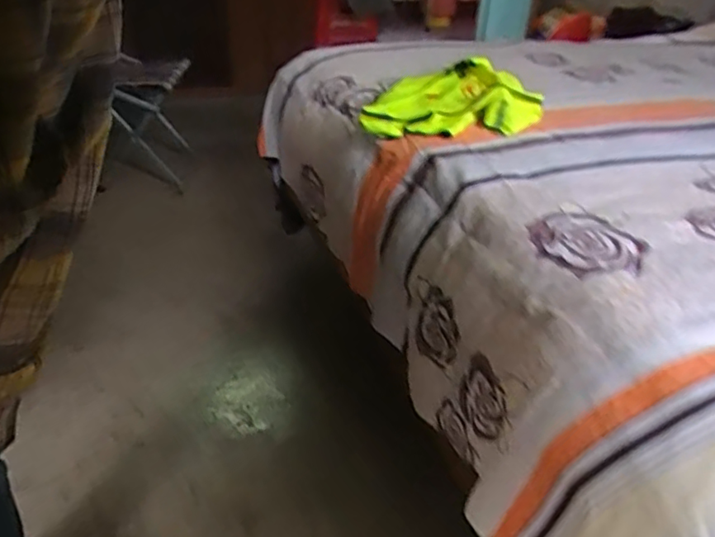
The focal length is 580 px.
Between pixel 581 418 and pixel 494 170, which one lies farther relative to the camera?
pixel 494 170

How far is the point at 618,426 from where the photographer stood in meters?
0.552

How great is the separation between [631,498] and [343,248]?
0.820 m

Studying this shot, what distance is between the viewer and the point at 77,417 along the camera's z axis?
1.252 m

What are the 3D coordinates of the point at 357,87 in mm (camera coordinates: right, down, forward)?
(-1, -425, 1350)

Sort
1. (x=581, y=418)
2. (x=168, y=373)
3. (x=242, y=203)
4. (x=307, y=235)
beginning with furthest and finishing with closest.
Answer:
(x=242, y=203) → (x=307, y=235) → (x=168, y=373) → (x=581, y=418)

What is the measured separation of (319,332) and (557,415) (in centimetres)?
112.7

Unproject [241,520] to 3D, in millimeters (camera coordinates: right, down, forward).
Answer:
(-217, 471, 1078)

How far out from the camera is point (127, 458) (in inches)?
47.10

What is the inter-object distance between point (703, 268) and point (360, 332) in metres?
0.997

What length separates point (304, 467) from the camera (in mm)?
1192

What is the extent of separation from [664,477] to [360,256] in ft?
2.396

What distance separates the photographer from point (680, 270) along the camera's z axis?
705 mm

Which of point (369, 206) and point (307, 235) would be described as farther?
point (307, 235)

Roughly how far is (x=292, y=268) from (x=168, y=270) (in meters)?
0.465

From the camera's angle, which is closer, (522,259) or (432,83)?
(522,259)

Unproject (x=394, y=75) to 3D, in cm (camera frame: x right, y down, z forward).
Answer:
(8.9, -46.6, 139.2)

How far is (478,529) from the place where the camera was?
2.373 ft

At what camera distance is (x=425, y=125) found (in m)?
1.085

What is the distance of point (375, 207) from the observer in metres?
1.095

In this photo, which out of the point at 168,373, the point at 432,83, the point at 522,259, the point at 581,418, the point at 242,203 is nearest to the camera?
the point at 581,418

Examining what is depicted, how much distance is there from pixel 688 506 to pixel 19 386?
1.865 ft

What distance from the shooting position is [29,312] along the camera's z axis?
432mm
